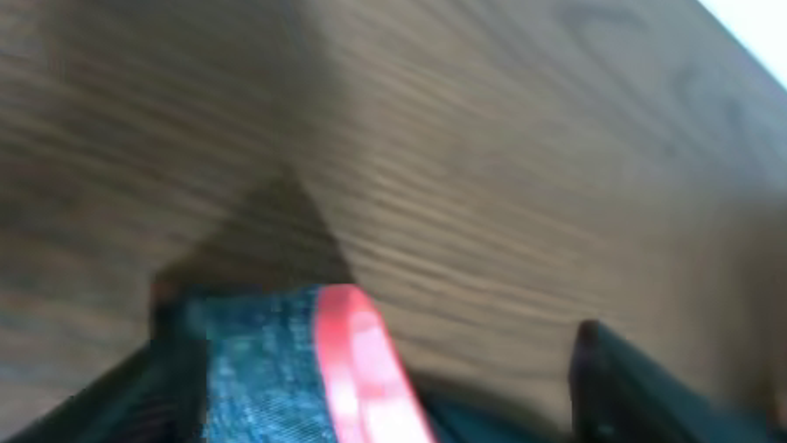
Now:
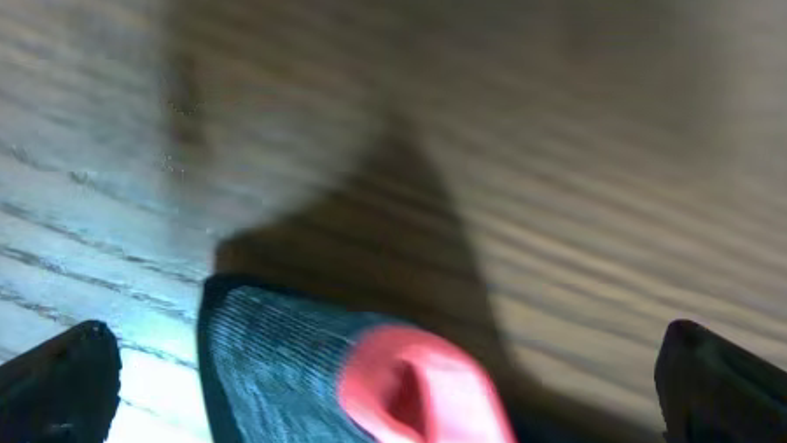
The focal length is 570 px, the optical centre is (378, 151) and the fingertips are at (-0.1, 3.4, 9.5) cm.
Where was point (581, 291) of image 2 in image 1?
[418, 286]
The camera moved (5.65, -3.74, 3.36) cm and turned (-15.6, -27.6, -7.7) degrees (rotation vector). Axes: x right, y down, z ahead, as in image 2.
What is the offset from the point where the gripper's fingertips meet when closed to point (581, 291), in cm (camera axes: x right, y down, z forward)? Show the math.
Match in image 1: (418, 286)
Lens distortion: small
Without the rotation = (418, 286) rotated by (15.6, 27.6, 7.7) degrees = (712, 160)
Disparity in x = 712 - 581 = 131 px
Pixels from centre = 712 - 378 = 334 px
Depth = (focal length × move right - pixels from centre × move ahead) / disparity = (570 × 5.65 - 334 × 3.36) / 131 = (3220.5 - 1122.24) / 131 = 2098.26 / 131 = 16.0 cm
Right of the camera = (x - centre x) × depth / focal length = (581 - 378) × 16.0 / 570 = 5.7 cm
Down from the camera = (y - centre y) × depth / focal length = (291 - 151) × 16.0 / 570 = 3.9 cm
From the fingertips = (right, down, depth) - fingertips = (5.7, 3.9, 16.0) - (-0.1, 3.4, 9.5) = (5.8, 0.5, 6.5) cm
Between the fingers? no
